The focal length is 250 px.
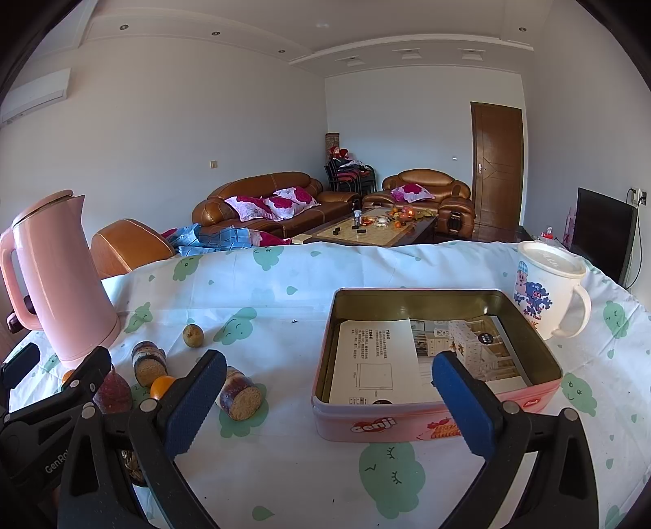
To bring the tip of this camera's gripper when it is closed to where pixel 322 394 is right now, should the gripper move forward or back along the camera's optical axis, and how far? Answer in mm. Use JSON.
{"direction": "forward", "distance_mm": 50}

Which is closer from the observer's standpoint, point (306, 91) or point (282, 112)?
point (282, 112)

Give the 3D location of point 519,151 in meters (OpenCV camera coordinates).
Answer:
(3.095, -2.080, 2.760)

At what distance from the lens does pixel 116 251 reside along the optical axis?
2.968ft

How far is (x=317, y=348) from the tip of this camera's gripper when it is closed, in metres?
0.14

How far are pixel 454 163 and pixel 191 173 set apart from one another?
381.5cm

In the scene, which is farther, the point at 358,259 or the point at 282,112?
the point at 282,112

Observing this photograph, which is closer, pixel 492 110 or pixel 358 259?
pixel 358 259

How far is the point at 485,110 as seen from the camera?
9.028 feet

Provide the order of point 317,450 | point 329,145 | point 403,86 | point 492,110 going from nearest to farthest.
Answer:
point 317,450, point 492,110, point 403,86, point 329,145

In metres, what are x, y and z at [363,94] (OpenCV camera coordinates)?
(0.623, -3.339, 3.551)

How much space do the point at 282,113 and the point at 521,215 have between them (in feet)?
13.77

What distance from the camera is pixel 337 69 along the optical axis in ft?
10.82

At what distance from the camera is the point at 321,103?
382.3cm

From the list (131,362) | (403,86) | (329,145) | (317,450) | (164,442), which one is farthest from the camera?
(329,145)

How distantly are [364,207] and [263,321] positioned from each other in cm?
329.1

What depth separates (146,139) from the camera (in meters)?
1.68

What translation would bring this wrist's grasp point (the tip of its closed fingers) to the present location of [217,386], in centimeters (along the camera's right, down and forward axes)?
(-4.5, 0.5, -4.4)

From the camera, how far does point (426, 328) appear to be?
268mm

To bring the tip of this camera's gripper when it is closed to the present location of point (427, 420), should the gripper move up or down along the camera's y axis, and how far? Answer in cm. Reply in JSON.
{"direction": "down", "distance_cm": 5.6}

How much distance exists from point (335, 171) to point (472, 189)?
7.680 feet

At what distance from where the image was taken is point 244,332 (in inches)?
11.16

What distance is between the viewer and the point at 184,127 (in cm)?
200.1

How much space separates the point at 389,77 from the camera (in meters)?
3.20

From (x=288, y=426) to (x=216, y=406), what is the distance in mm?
69

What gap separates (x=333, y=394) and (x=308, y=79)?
486.3 cm

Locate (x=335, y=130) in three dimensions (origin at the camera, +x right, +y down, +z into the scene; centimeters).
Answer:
(13.2, -282.5, 410.0)
